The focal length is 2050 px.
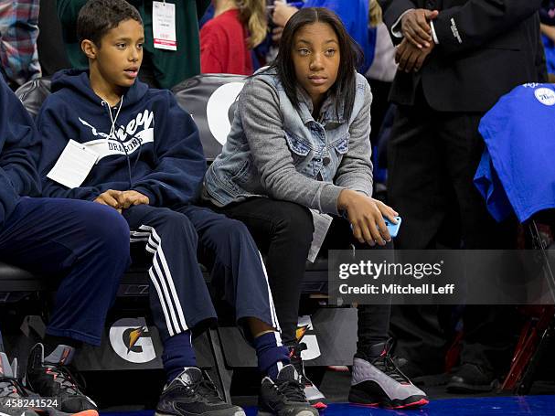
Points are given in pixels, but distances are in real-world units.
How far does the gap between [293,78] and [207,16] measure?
531 cm

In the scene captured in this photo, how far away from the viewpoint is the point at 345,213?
627 cm

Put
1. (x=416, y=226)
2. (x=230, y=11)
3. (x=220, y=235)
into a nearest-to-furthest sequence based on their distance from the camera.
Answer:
(x=220, y=235), (x=416, y=226), (x=230, y=11)

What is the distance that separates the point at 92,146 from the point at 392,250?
1031mm

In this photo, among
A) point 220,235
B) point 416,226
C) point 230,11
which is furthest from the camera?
point 230,11

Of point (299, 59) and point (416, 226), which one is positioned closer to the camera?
point (299, 59)

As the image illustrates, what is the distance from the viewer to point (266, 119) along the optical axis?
21.2 ft

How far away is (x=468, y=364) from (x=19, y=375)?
74.0 inches

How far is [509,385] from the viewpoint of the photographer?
7371mm

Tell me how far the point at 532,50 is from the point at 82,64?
172 cm

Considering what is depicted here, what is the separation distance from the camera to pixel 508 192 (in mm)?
7160

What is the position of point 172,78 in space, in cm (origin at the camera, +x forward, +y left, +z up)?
(834, 43, 53)

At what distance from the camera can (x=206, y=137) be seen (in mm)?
7473

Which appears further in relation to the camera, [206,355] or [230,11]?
[230,11]

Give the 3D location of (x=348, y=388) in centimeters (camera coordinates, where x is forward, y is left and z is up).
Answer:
(760, -26, -67)

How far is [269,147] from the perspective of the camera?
641cm

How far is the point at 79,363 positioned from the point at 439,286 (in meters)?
2.25

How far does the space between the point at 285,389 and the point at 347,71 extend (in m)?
1.44

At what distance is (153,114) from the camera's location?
6.93 meters

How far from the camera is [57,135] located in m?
6.63

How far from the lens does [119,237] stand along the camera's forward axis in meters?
5.79

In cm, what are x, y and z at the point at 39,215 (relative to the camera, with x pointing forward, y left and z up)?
(589, 68, -2)

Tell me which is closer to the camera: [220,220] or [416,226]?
[220,220]
